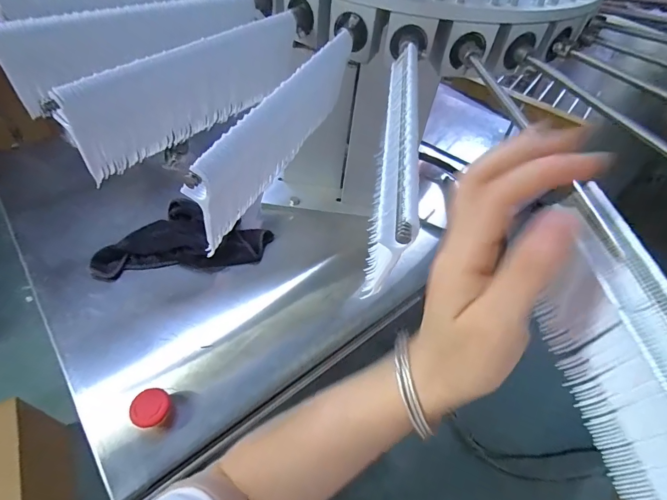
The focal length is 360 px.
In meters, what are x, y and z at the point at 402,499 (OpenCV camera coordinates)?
(0.215, 0.781, 1.137)

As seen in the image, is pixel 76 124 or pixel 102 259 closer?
pixel 76 124

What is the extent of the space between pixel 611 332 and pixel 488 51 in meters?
0.255

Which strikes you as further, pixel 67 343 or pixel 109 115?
pixel 67 343

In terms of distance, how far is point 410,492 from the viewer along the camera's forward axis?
3.735ft

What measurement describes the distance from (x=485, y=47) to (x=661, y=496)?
0.326 meters

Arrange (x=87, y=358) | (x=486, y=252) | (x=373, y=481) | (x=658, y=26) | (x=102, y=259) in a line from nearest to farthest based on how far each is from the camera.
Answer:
(x=486, y=252) → (x=87, y=358) → (x=102, y=259) → (x=373, y=481) → (x=658, y=26)

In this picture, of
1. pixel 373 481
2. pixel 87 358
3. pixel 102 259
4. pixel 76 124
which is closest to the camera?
pixel 76 124

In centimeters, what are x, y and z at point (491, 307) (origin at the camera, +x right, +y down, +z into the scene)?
(7.2, 2.6, 16.4)

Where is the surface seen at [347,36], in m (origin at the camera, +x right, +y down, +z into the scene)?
(0.012, -0.180, 0.305)

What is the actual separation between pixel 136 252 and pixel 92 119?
1.009 ft

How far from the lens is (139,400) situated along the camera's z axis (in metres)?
0.369

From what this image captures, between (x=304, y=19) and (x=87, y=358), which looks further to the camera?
(x=87, y=358)

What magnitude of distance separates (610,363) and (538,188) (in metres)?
0.099

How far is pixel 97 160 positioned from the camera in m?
0.251

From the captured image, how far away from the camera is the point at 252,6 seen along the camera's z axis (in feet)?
1.148

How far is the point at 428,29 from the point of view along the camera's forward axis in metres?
0.306

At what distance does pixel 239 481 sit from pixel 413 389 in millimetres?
155

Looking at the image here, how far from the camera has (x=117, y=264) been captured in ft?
1.600

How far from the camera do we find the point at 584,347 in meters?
0.199

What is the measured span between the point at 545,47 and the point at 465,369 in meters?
0.324

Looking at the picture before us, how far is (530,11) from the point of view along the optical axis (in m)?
0.311

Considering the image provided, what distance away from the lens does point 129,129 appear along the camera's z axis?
0.259 metres
